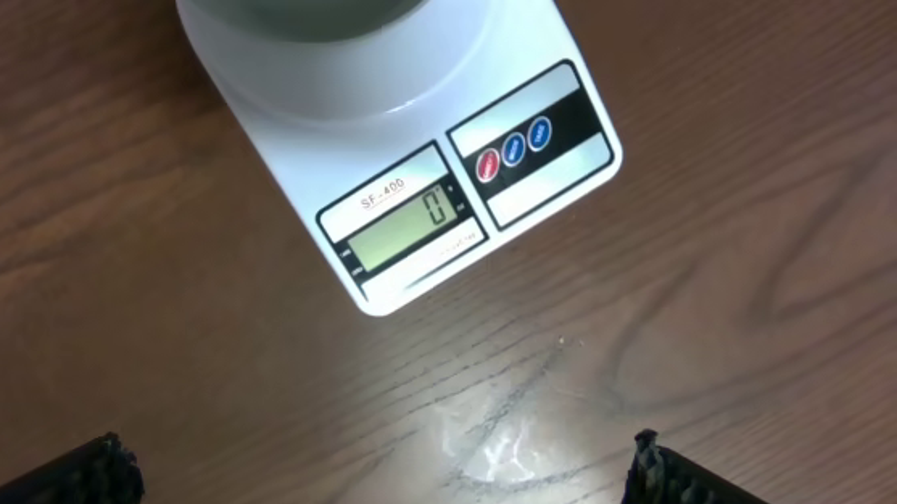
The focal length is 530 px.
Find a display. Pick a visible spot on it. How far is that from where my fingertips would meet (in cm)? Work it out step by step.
Where the fingertips would meet: at (381, 475), depth: about 9.5 cm
Display: at (425, 214), depth: about 25.3 cm
Ahead = object depth - fingertip depth = 25.3 - 9.5 = 15.8 cm
Right of the fingertips: about 2.0 cm
Down from the fingertips: about -7.0 cm
Distance = sqrt(ahead^2 + right^2 + down^2) = sqrt(15.8^2 + 2.0^2 + (-7.0)^2) = 17.4 cm
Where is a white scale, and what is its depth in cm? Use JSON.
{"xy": [425, 121], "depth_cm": 24.3}
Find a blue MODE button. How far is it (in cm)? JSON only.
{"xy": [540, 129], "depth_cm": 24.8}
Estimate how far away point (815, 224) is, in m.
0.279
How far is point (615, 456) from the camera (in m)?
0.293
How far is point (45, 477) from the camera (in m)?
0.076
